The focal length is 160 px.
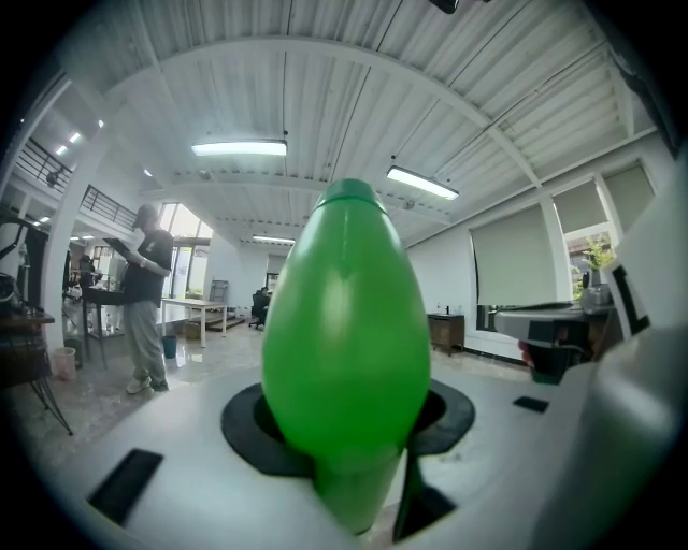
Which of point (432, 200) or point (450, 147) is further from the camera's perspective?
point (432, 200)

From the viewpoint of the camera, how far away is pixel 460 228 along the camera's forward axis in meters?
3.31

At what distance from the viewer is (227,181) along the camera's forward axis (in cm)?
219.3

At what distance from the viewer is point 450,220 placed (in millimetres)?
3261

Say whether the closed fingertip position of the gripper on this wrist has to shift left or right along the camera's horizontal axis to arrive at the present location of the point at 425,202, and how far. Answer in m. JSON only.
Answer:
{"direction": "right", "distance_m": 1.641}

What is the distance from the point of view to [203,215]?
10.641 ft

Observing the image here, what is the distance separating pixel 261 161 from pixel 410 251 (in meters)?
4.54

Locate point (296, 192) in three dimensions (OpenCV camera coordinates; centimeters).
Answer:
(-97.3, -164.3, 294.6)

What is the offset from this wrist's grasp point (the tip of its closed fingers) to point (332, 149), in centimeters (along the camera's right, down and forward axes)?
(-18.4, -181.7, 182.9)

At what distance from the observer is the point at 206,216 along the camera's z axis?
3.37 metres

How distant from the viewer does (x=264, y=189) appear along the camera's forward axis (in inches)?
110.23

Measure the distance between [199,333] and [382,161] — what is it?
4686 millimetres

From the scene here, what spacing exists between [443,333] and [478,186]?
117.94 inches

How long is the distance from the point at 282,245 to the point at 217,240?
7.624 ft

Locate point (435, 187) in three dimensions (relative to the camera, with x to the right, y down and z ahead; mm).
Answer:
(1326, -1292, 2029)

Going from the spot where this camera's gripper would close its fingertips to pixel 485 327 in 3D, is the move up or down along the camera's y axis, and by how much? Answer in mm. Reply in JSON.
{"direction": "down", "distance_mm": 1026}

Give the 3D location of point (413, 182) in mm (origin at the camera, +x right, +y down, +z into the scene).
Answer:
(954, -1314, 1999)

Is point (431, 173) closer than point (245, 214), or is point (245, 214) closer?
point (431, 173)

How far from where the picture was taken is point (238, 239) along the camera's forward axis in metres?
4.74

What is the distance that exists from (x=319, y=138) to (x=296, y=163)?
63.1cm

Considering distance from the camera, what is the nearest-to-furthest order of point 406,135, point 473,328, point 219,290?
point 406,135
point 473,328
point 219,290

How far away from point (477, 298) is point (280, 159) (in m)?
4.53

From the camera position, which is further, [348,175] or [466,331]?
[466,331]

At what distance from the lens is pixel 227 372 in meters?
1.74

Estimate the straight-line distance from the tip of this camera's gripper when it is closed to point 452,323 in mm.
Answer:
3736

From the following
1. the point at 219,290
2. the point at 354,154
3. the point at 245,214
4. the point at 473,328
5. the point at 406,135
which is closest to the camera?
the point at 406,135

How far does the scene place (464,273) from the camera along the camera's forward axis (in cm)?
319.4
